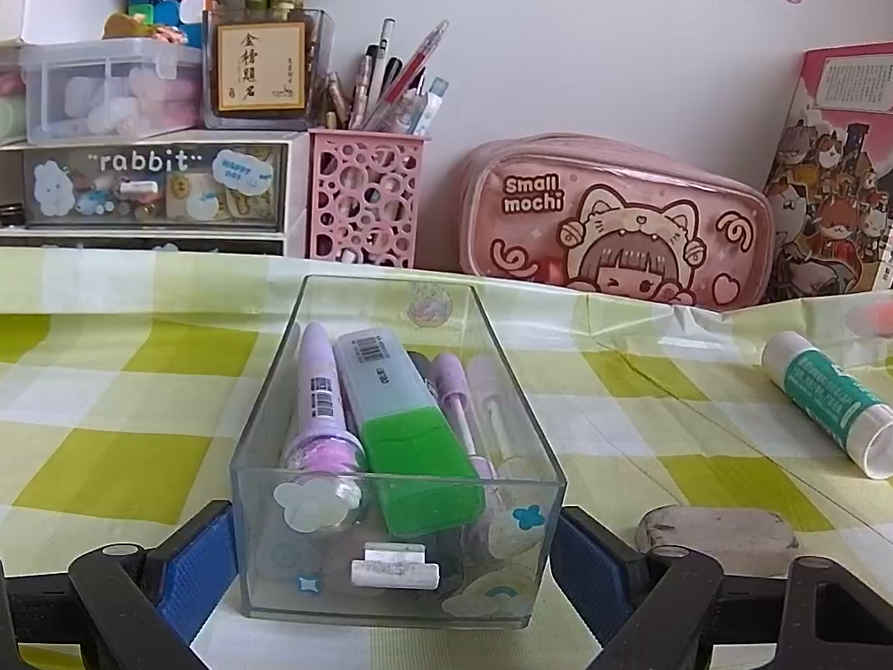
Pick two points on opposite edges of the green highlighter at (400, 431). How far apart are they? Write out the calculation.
Physical size ≈ 2.3 cm
Edges: (362, 444), (444, 418)
Size in the image = sqrt((444 - 362)^2 + (444 - 418)^2) = 86 px
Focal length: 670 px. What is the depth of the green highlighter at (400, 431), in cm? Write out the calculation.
Distance = focal length * physical size / size in the image = 670 * 2.3 / 86 = 17.9 cm
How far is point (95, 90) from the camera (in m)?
0.293
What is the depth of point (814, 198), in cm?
41.2
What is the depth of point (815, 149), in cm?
41.6
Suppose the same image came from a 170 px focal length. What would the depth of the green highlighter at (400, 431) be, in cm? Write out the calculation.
Distance = focal length * physical size / size in the image = 170 * 2.3 / 86 = 4.5 cm
